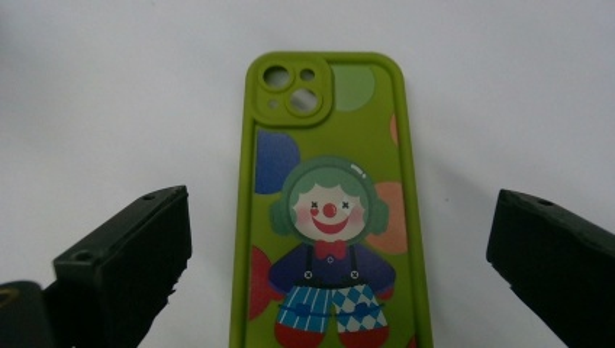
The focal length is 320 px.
The spot at column 328, row 205 is how far from the camera? Answer: The camera is 132 millimeters from the spot at column 328, row 205.
depth of the spot at column 485, row 208 Answer: 141 millimeters.
Is the camera more than 90 millimeters away from the spot at column 476, row 68? (Y/N) Answer: Y
I need to know: is the spot at column 68, row 142 nearer the camera than the spot at column 380, row 293 is? (Y/N) Answer: N
Estimate the distance between the camera and the spot at column 145, row 238. Answer: 67 millimeters, roughly.
Along the viewing direction, how far away is the spot at column 309, row 331? Answer: About 117 millimeters from the camera.
